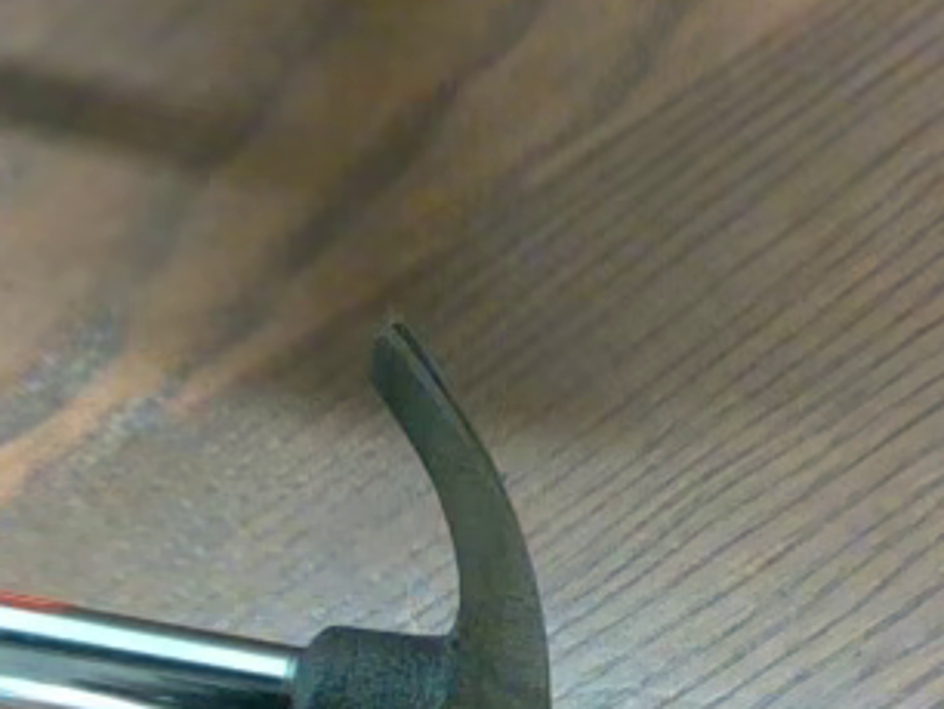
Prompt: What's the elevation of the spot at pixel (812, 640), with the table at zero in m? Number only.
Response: 0.000

